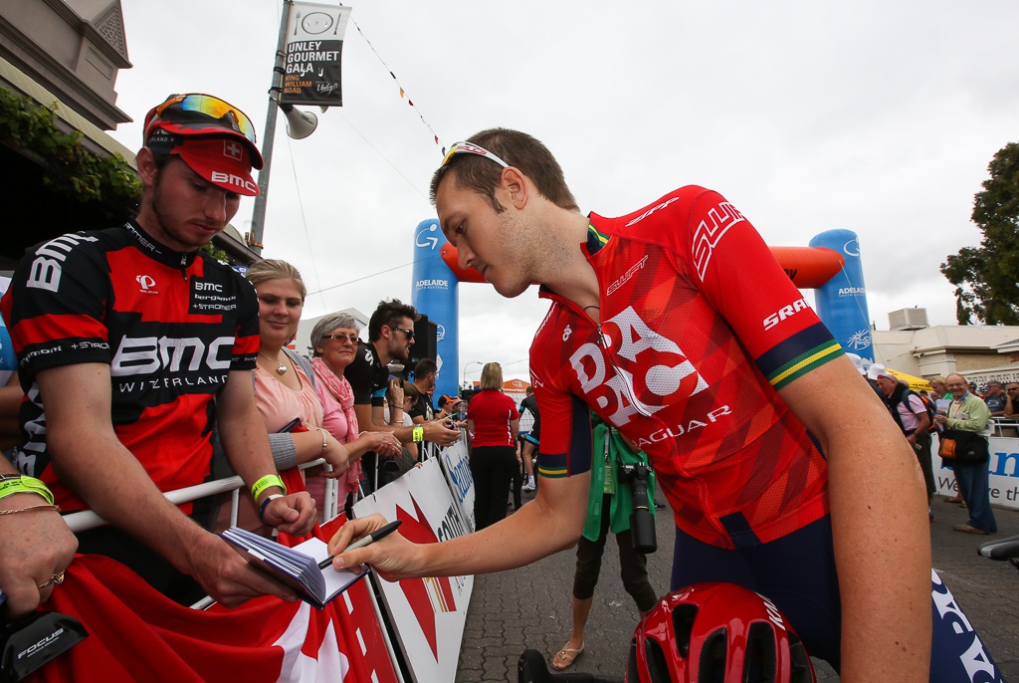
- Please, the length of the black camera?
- 0.3m
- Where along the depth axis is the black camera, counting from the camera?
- 1.8m
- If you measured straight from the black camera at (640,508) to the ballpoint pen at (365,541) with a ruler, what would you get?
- 1.2m
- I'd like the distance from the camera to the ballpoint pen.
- 0.8m
